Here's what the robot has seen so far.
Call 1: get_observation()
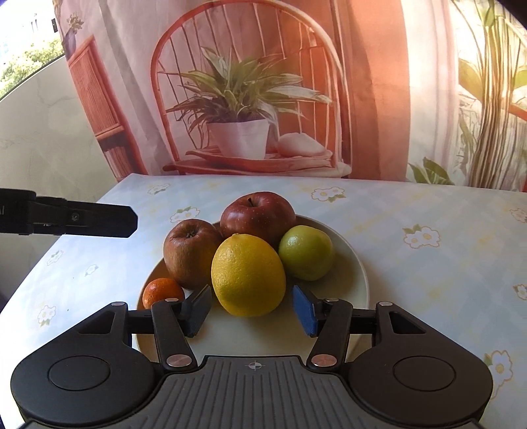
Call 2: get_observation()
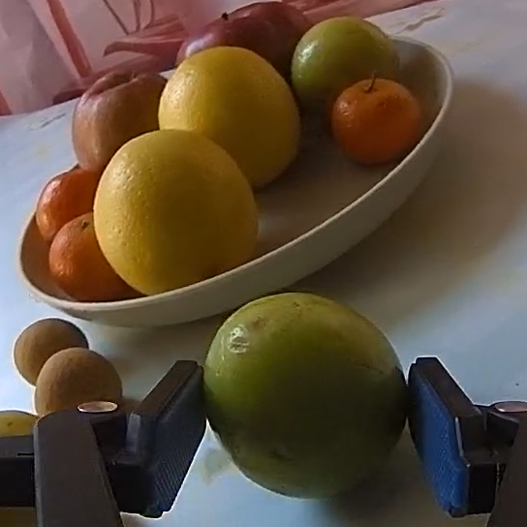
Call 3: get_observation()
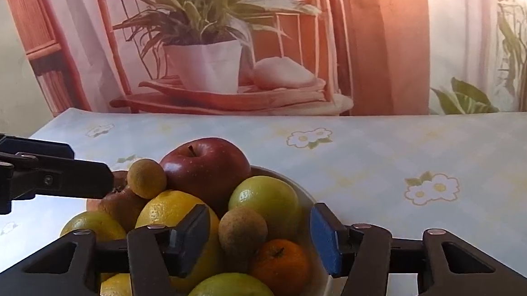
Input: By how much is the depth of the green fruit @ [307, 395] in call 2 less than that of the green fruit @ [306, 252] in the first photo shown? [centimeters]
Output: 6 centimetres
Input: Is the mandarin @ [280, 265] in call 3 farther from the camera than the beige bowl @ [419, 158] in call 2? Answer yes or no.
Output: no
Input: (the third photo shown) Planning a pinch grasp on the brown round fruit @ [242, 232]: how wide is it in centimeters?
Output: 3 centimetres
